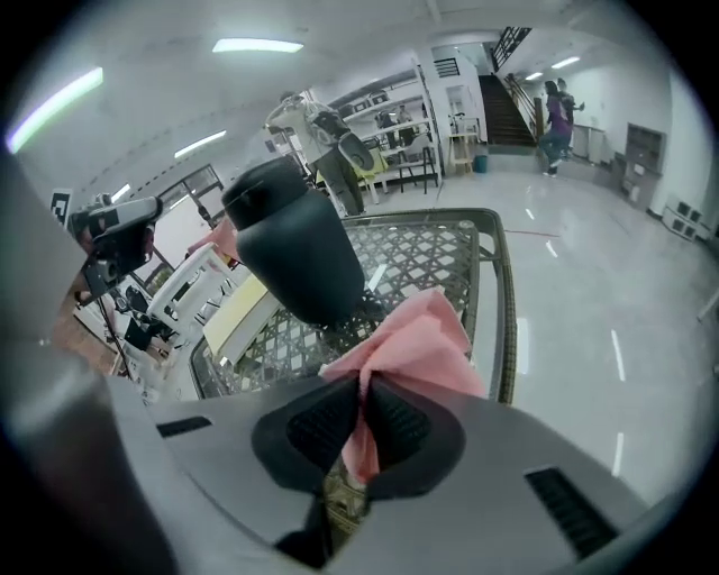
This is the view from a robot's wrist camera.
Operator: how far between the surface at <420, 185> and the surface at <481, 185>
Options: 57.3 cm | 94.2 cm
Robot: 94.2 cm
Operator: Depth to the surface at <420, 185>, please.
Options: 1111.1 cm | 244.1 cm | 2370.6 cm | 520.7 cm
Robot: 244.1 cm
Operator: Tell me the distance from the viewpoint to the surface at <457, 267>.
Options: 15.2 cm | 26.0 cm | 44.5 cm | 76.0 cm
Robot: 26.0 cm
